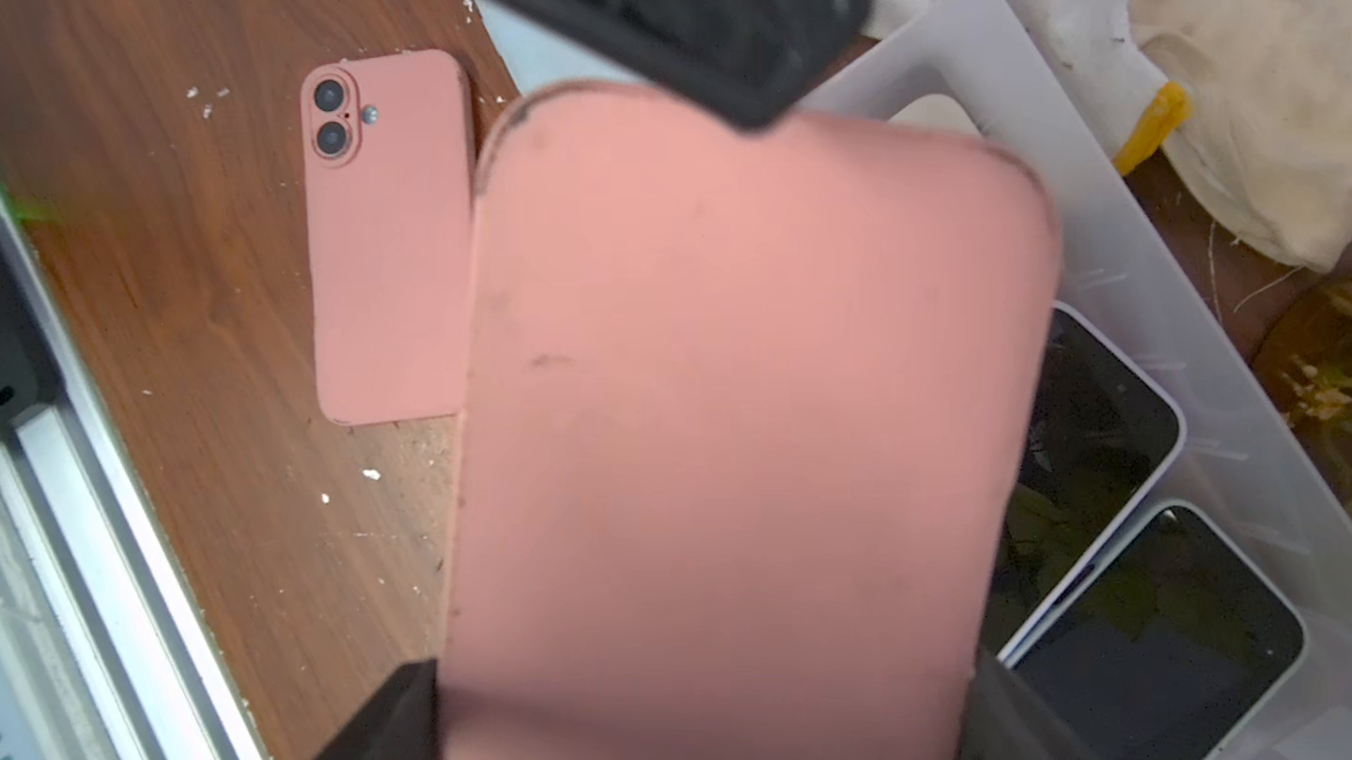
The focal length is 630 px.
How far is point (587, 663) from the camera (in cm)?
8.9
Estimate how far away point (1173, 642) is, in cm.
24.3
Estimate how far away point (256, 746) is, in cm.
27.4
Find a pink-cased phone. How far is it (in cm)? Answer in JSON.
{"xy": [387, 111], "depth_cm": 29.0}
